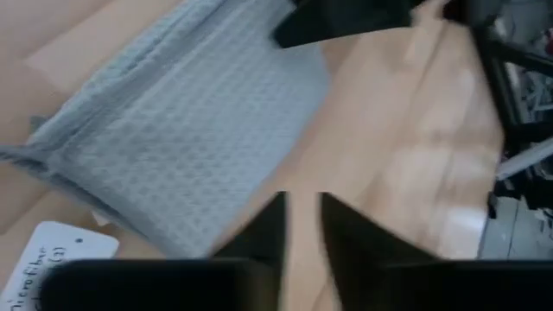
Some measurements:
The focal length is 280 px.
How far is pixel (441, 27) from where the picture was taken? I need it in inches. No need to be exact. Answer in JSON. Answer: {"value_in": 16}
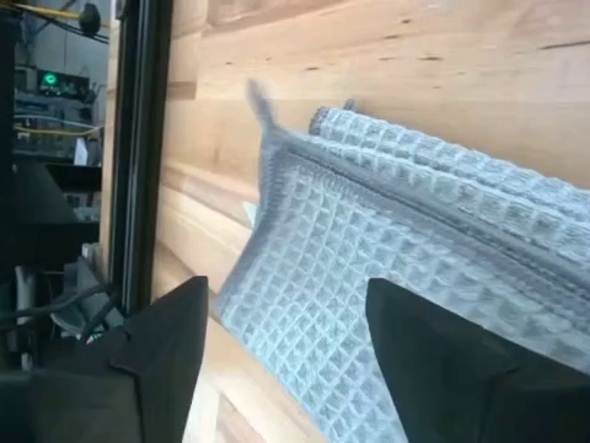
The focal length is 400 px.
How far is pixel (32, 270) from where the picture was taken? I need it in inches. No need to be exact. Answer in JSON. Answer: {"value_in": 23}
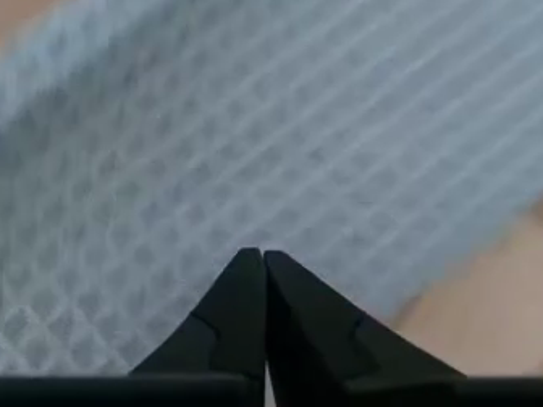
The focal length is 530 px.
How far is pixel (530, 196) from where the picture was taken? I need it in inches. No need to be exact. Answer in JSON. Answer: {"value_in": 6}
